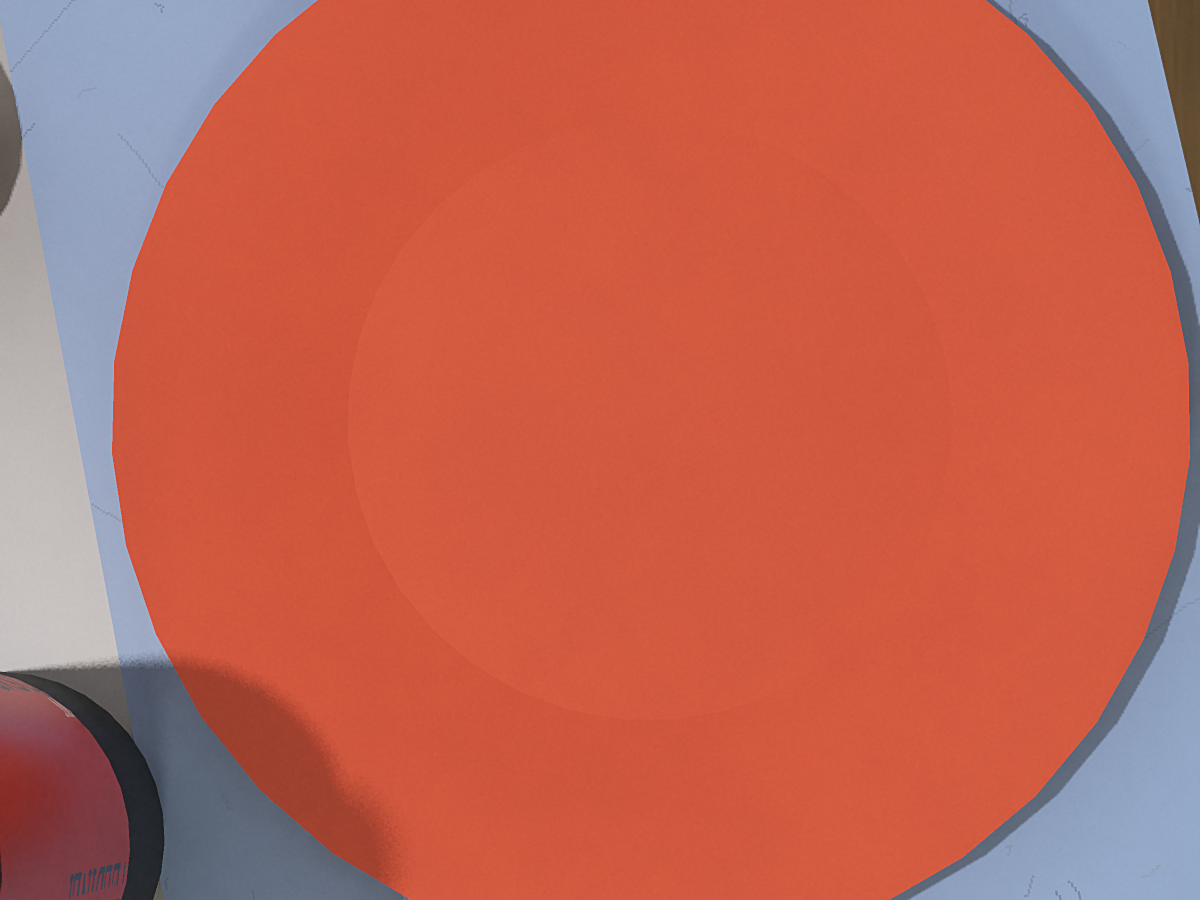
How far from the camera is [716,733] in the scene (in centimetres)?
60.5

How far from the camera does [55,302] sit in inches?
24.59

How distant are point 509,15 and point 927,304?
4.54 inches

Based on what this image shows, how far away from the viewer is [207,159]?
0.607 m

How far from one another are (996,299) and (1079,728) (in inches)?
3.85

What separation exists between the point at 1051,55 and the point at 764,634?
149 millimetres

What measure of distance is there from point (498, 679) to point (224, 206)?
12.3 cm

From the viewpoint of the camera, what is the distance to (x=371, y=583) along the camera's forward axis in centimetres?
61.1

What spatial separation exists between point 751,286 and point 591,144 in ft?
0.161

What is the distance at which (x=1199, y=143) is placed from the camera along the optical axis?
1.238 metres

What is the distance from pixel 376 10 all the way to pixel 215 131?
0.045m

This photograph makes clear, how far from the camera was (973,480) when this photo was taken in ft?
1.998

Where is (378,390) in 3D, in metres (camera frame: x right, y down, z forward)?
(-0.050, -0.014, 0.617)

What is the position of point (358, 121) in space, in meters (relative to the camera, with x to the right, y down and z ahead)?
(-0.055, -0.074, 0.614)

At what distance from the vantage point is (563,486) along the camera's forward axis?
0.613m

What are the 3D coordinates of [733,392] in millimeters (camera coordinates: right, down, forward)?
(30, -13, 614)

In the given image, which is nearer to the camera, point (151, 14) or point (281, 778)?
point (281, 778)

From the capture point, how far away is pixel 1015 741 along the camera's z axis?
1.941 feet

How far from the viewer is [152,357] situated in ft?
1.982
